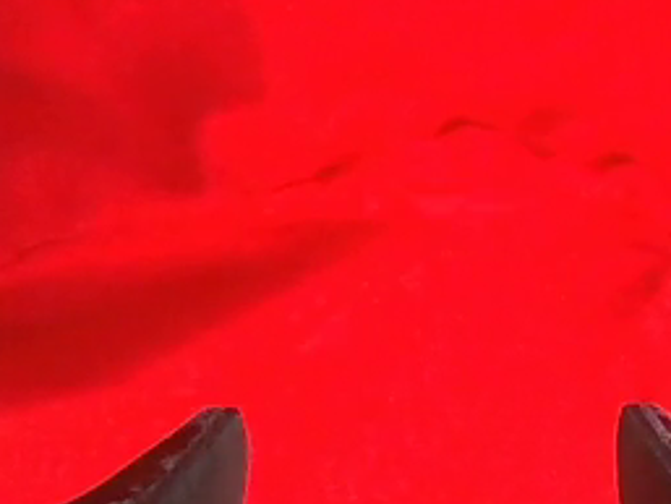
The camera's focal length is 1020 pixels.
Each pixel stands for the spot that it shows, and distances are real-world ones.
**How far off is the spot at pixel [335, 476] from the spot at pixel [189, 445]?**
My estimate is 11.2 centimeters.

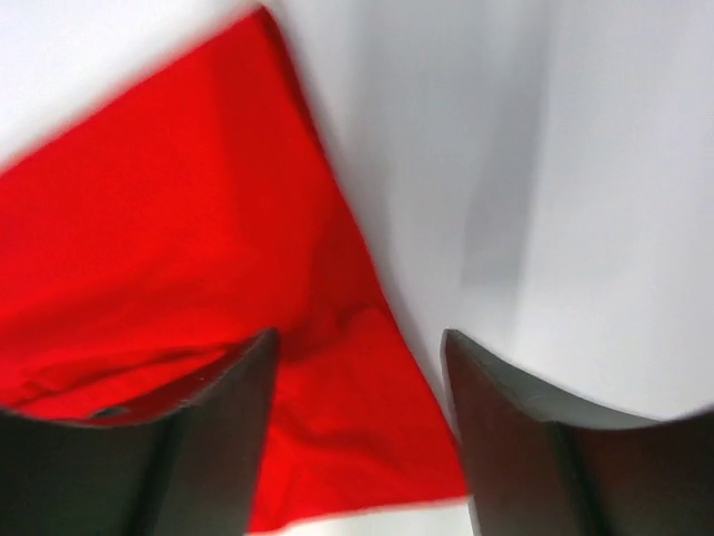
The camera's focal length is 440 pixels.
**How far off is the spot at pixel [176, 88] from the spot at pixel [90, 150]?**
My estimate is 5.3 centimeters.

